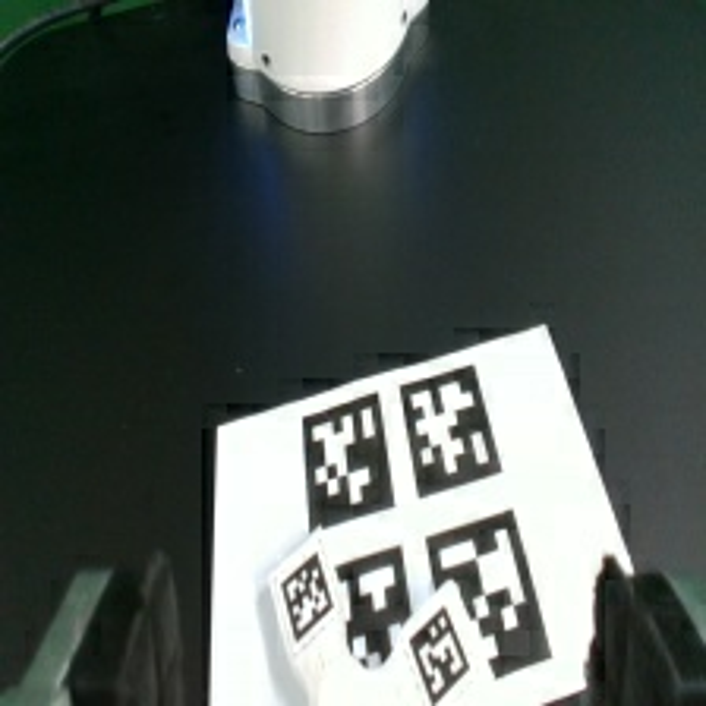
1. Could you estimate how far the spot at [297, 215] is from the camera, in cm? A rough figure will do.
Around 39 centimetres
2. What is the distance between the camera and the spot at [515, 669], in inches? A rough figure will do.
Around 9 inches
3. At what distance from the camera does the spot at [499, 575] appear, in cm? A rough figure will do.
Around 25 centimetres
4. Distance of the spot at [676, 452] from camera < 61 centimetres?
Yes
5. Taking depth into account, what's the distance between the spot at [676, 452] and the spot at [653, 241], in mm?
Around 107 millimetres
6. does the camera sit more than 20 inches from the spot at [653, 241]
No
